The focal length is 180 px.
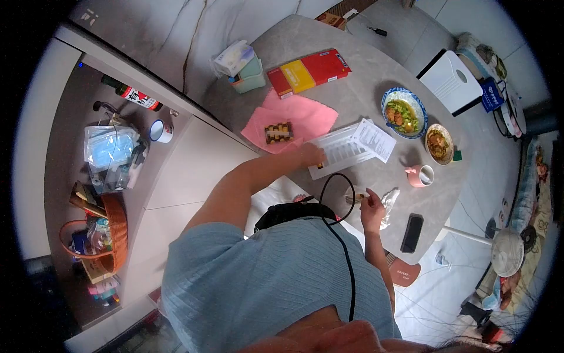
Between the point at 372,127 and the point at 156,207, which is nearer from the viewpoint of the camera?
the point at 156,207

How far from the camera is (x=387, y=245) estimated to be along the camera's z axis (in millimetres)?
648

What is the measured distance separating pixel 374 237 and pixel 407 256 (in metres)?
0.399

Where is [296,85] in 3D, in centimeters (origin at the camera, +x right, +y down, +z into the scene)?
(2.8, -39.4, 67.1)

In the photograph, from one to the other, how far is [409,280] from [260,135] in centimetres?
158.6

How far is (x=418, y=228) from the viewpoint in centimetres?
62.0

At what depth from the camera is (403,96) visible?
61.8 cm

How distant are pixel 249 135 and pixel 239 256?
21.92 inches

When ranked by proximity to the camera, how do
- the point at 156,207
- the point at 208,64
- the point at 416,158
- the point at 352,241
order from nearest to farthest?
the point at 352,241
the point at 156,207
the point at 208,64
the point at 416,158

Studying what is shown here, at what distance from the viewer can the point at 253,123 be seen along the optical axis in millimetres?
689

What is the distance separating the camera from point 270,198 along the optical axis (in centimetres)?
142.9

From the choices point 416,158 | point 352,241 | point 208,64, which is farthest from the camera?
point 416,158

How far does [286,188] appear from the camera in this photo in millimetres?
1466

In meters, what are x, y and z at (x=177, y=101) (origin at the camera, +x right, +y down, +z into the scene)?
(-0.280, -0.202, 0.359)

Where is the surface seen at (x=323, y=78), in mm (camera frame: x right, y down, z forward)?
(144, -439, 672)

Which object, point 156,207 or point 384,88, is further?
point 384,88

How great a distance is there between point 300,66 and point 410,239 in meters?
0.886

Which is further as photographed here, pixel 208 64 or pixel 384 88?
pixel 384 88

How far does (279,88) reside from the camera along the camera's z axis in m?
0.677

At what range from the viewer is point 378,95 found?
0.667 m

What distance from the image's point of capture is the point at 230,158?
658 mm

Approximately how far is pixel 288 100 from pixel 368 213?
0.516 metres

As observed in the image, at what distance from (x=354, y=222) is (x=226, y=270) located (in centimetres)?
59.3
